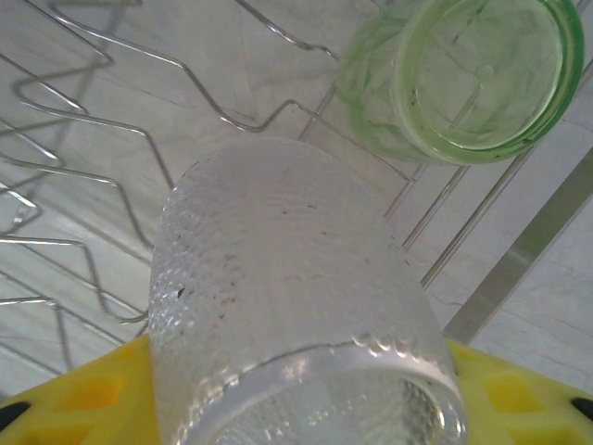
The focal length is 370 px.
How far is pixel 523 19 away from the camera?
10.5 centimetres

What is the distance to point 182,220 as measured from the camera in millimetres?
87

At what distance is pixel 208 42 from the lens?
204mm

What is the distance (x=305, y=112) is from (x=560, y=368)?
0.241 m

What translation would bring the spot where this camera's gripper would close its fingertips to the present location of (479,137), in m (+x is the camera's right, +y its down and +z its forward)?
(0.058, -0.063, 0.023)

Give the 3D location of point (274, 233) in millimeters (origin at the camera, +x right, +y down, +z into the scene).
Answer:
(-3, 2, 71)

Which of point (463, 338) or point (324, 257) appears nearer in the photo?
point (324, 257)

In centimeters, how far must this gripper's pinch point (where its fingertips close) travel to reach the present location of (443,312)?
17.7

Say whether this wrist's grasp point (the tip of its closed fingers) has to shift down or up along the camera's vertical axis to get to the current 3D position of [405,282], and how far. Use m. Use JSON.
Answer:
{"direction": "up", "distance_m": 0.024}

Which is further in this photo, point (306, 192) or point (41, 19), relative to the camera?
point (41, 19)

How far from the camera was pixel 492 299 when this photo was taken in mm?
235

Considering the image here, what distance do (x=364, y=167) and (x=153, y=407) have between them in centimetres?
18.2

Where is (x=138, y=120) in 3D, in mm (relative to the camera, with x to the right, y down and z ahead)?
(-91, -61, 214)

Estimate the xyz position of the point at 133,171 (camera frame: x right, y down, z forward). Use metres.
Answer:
(-0.097, -0.032, 0.221)

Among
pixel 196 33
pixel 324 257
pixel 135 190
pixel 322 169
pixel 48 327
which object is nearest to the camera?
pixel 324 257

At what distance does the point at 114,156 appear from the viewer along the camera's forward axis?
0.719ft

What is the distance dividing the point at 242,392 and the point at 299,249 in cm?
2.6

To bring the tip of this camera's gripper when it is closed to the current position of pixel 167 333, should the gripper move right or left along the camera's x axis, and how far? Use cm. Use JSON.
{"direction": "left", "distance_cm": 2.5}

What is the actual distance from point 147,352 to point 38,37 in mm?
218

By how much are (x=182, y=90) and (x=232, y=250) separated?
17.0cm

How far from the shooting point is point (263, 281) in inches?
2.50

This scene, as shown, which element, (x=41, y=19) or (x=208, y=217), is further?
(x=41, y=19)

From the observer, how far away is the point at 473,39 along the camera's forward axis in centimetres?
10.7

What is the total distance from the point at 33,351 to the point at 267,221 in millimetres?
264

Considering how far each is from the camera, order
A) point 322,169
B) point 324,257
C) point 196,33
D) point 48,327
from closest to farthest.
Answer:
point 324,257 < point 322,169 < point 196,33 < point 48,327

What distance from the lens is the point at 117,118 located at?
0.703ft

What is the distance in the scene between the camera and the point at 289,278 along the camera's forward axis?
0.063 meters
